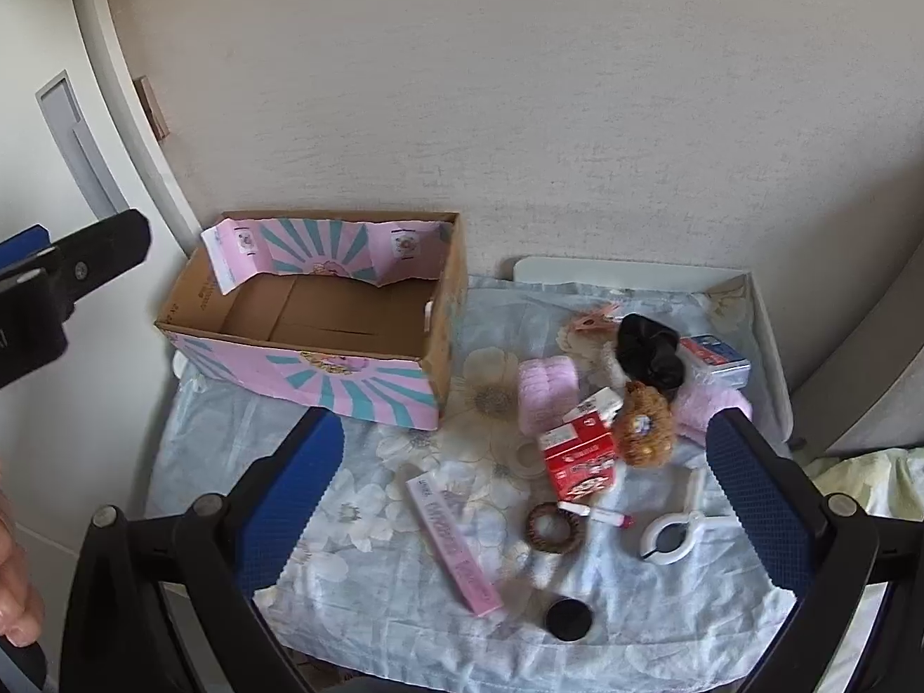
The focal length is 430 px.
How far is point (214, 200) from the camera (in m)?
0.43
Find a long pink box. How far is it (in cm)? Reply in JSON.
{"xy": [452, 544], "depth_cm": 28.9}
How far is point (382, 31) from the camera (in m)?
0.28
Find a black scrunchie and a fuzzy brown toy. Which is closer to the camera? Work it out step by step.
Black scrunchie: at (650, 347), depth ≈ 36.8 cm
Fuzzy brown toy: at (644, 428), depth ≈ 32.3 cm
Comparison: 32.3 < 36.8
Closer to the camera: fuzzy brown toy
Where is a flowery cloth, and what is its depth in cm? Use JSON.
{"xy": [382, 603], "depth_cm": 26.3}
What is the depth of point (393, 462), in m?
0.35
